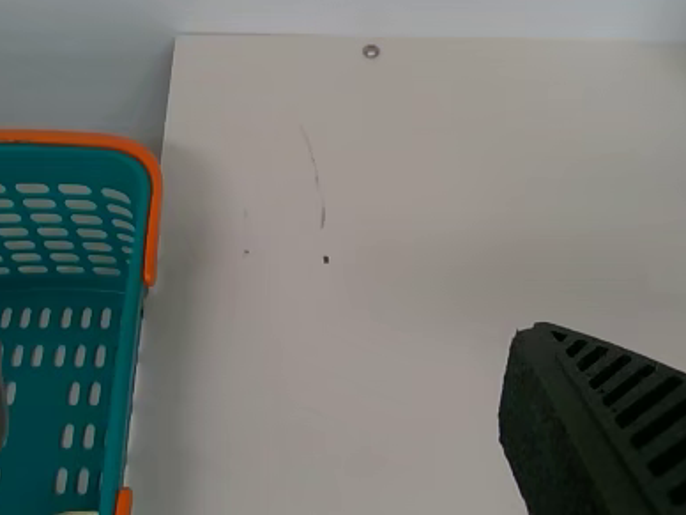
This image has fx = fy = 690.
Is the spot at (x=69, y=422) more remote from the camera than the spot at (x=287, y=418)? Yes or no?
Yes.

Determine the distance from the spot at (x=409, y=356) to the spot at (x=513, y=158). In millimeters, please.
~193 millimetres.

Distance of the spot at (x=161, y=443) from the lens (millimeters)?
~434 millimetres.

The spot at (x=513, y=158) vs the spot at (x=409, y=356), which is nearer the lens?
The spot at (x=409, y=356).

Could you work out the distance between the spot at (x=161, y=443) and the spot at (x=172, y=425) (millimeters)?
~13 millimetres.

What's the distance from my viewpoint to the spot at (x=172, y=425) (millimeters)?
~440 millimetres.

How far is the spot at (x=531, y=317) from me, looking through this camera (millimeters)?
~497 millimetres.

